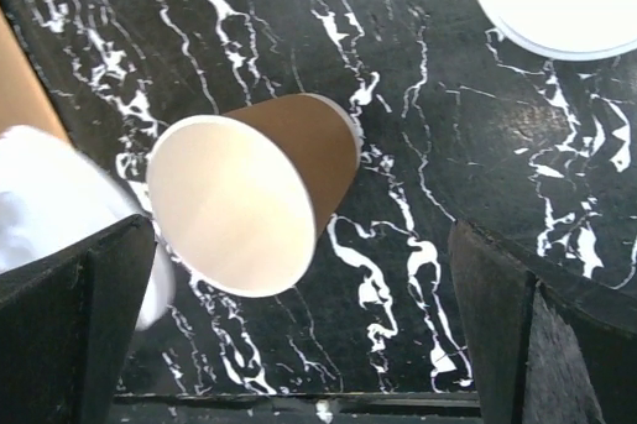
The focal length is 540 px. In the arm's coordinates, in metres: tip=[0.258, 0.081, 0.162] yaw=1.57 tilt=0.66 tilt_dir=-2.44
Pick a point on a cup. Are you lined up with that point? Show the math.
Cup: pixel (252, 189)
Where the gripper would land if lowered straight down: (437, 98)
Offset right in the picture ≈ -0.049 m
Offset up in the picture ≈ -0.020 m
Picture right, in the arm's axes = (cos(yaw), sin(yaw)) = (cos(1.57), sin(1.57)) = (0.001, 1.000)
Picture up, in the arm's axes = (-sin(yaw), cos(yaw)) = (-1.000, 0.001)
Move = offset right × picture right + offset up × picture up = -0.049 × (0.001, 1.000) + (-0.020) × (-1.000, 0.001) = (0.020, -0.049) m
New position = tip + move = (0.258, 0.081) + (0.020, -0.049) = (0.278, 0.032) m
Length of the move = √(0.020² + (-0.049)²) = 0.053 m
Lined up (within 0.02 m)? 0.053 ≥ 0.02, so no
